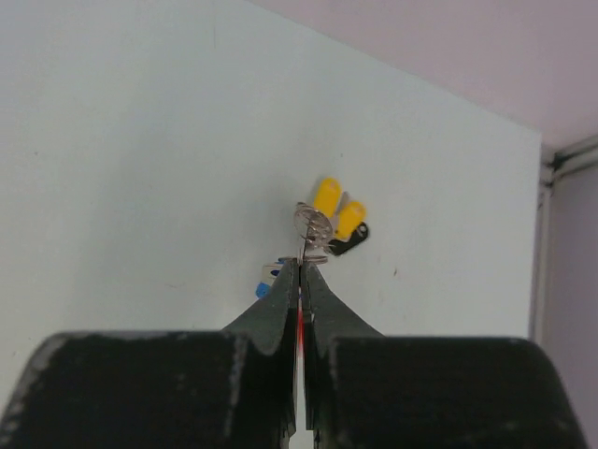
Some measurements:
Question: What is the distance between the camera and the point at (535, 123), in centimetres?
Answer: about 45.4 centimetres

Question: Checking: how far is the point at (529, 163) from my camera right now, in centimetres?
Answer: about 46.9 centimetres

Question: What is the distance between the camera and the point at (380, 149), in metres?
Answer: about 0.409 metres

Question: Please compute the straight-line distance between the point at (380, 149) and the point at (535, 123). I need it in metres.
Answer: about 0.215 metres

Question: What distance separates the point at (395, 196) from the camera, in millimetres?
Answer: about 402 millimetres

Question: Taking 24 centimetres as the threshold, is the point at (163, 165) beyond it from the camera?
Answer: yes

